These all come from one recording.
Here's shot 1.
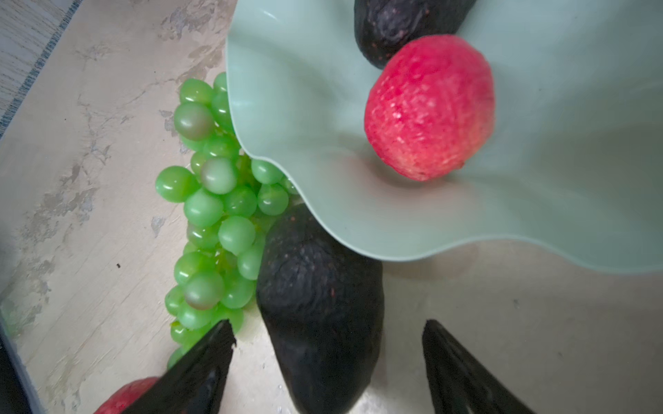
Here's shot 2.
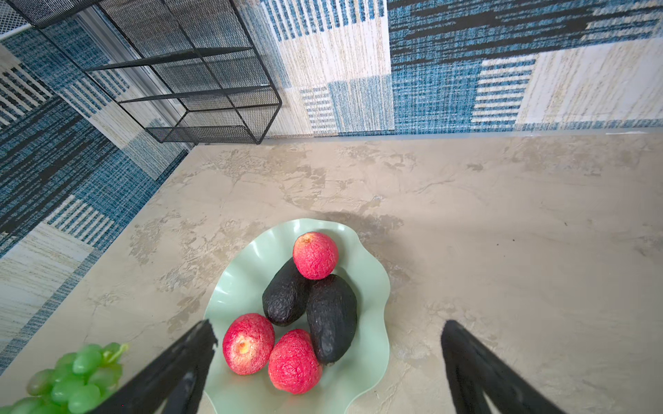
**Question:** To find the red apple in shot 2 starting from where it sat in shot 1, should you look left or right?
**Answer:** Left

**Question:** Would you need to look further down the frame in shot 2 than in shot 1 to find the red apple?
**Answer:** Yes

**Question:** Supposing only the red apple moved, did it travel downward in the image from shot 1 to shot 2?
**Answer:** Yes

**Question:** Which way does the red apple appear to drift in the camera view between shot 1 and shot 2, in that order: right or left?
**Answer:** Left

